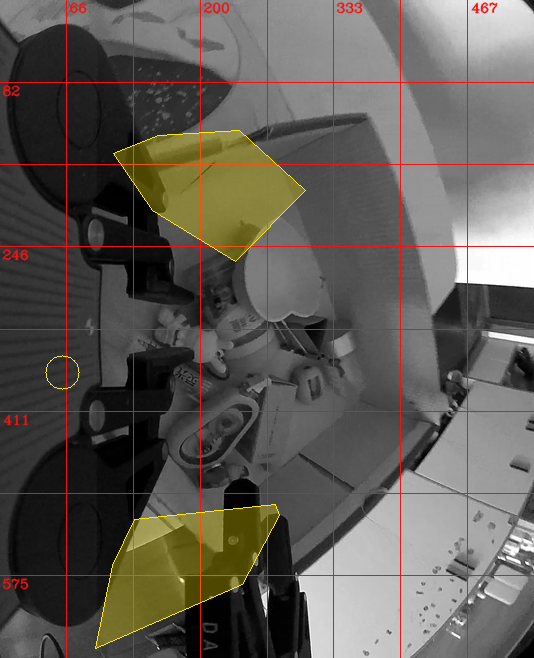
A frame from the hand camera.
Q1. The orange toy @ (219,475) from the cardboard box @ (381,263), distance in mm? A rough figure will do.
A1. They're about 220 mm apart.

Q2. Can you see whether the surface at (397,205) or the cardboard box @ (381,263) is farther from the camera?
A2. My answer is the cardboard box @ (381,263).

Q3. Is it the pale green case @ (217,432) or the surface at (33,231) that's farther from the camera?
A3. The farther one is the pale green case @ (217,432).

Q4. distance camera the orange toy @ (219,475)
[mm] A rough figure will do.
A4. Depth: 233 mm.

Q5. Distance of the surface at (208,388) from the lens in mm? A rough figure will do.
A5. It's roughly 225 mm from the lens.

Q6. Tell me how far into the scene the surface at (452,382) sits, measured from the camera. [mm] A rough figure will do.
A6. Around 1904 mm.

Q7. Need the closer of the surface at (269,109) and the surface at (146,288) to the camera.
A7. That would be the surface at (146,288).

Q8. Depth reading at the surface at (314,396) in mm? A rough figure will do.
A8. Close to 286 mm.

